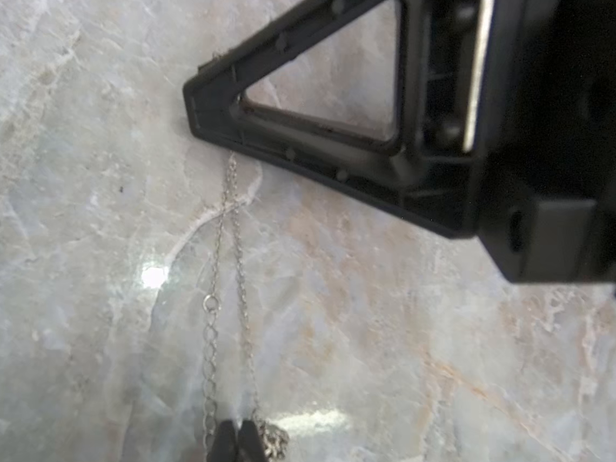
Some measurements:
I'd like the distance from the camera to point (332, 254). In mm, please. Use a full sentence.
The depth at point (332, 254) is 126 mm.
I need to know: is point (375, 357) nearer the camera than point (411, 35) is?
no
How far from the camera would you say point (55, 56) is (mm)? Use a full sentence.
The depth at point (55, 56) is 96 mm.
i need the depth for point (202, 191)
In mm, please. Use a full sentence.
Looking through the camera, point (202, 191) is about 109 mm away.
What distance is point (262, 223) from the camera at (mm)? Use a full sentence.
Point (262, 223) sits 116 mm from the camera.
I'd like the distance from the camera to point (158, 143). In mm, please. Use a full sentence.
From the lens, point (158, 143) is about 105 mm away.
What is the Euclidean distance between point (332, 254) and point (411, 35) (mm)? Use a full sentence.
The vector from point (332, 254) to point (411, 35) has a length of 65 mm.
